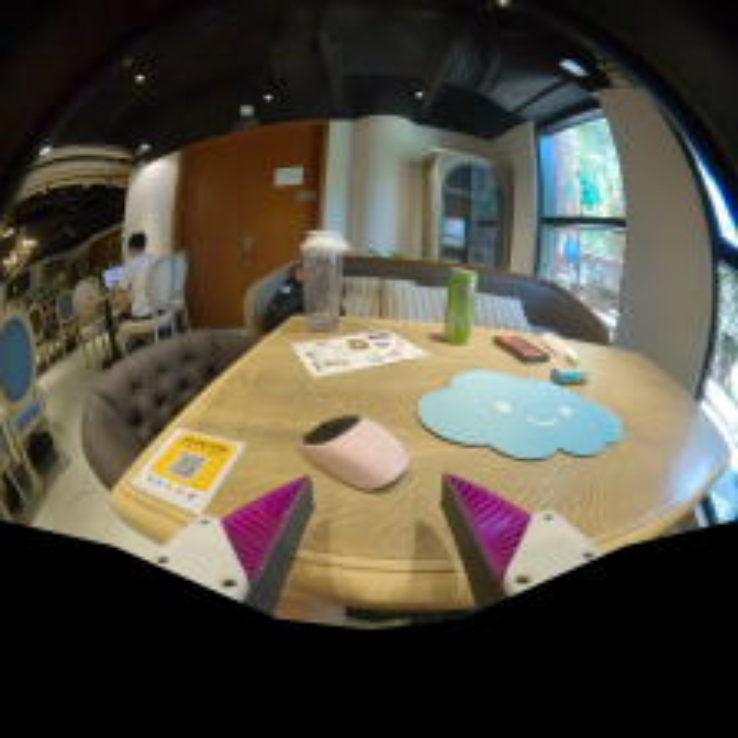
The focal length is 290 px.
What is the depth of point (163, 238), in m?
2.547
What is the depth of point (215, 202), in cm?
256.5
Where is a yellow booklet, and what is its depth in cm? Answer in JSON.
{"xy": [189, 469], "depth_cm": 22.8}
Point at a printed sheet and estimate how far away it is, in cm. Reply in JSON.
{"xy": [357, 350], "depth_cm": 52.1}
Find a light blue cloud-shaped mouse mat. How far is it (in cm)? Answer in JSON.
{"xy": [518, 413], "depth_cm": 33.8}
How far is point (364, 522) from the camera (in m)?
0.198
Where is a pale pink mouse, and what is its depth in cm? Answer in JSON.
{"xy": [357, 449], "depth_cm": 24.0}
